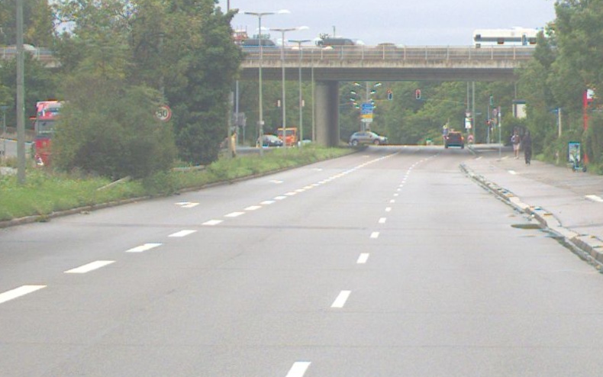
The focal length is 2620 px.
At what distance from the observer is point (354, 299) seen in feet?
79.8

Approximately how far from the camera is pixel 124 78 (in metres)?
70.8

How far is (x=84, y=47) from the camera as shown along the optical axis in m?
75.6

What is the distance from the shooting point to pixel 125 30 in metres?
71.2

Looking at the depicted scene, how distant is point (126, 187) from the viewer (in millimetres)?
60322

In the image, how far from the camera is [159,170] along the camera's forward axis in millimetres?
67855

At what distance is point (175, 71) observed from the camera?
76458mm

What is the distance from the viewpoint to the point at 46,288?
25.5 m

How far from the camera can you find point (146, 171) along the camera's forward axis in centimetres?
6689
